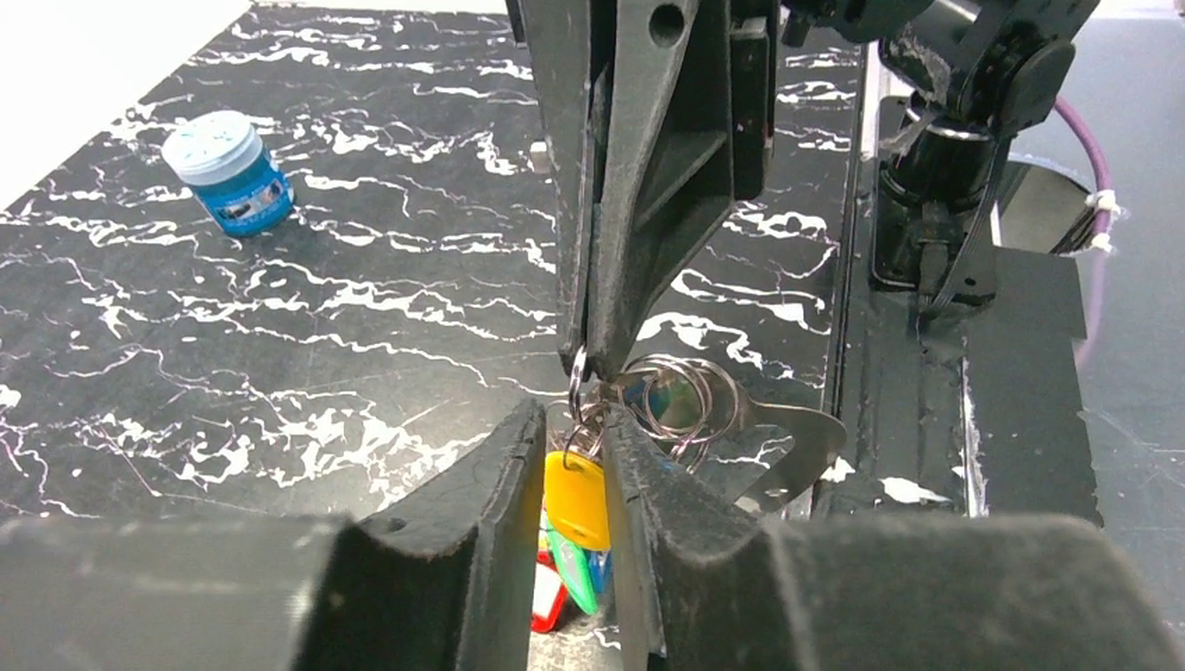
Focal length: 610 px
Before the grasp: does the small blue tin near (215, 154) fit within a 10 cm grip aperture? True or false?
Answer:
true
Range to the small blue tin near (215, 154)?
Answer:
42.5 cm
